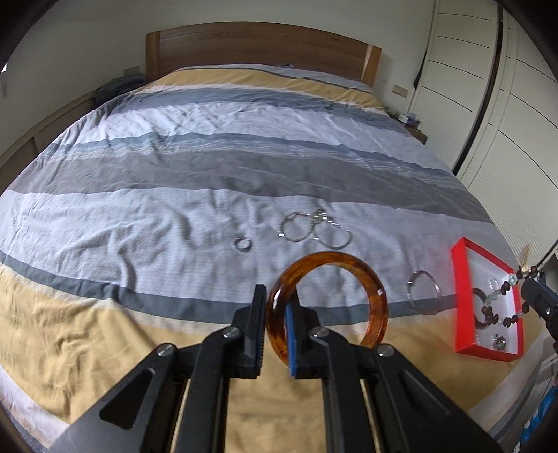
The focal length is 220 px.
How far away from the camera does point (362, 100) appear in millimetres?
1065

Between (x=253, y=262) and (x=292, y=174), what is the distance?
203 mm

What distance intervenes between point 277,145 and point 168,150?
248mm

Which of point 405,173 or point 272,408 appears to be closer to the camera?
point 272,408

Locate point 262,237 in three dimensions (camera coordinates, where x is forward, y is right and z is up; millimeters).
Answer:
(273, -18, -4)

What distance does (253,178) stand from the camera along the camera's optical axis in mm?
349

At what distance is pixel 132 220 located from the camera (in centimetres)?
25.5

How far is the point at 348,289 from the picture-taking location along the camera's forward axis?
0.238 meters

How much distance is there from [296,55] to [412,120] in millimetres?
1088

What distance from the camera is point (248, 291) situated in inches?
8.59

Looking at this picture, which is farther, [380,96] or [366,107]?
[380,96]

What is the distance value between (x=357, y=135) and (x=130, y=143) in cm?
67.8

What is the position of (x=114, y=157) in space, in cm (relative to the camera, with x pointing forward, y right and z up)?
(37.7, -38.6, 18.3)

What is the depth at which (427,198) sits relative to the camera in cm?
39.6

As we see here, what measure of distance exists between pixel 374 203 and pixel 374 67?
64.83 inches

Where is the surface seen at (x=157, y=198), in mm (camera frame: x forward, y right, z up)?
(292, -185, 56)

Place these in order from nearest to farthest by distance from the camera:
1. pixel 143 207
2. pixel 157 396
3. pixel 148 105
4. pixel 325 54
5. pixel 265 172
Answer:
pixel 157 396 < pixel 143 207 < pixel 265 172 < pixel 148 105 < pixel 325 54

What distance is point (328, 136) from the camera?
1.825 feet

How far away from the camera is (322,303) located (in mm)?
223

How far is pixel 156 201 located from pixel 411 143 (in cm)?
90.8

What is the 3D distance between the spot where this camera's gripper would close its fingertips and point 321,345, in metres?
0.061

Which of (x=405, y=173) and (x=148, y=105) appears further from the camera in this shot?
(x=148, y=105)

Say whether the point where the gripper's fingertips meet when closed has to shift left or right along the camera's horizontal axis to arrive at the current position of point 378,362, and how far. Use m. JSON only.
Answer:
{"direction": "right", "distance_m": 0.037}

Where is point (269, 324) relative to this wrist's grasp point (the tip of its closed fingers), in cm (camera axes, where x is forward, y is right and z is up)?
(-2.7, -0.4, -1.2)

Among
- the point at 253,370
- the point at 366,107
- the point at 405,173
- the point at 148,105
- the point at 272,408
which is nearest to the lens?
the point at 253,370

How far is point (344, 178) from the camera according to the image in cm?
39.6

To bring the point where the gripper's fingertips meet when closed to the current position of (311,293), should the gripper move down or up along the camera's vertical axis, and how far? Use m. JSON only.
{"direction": "down", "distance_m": 0.032}
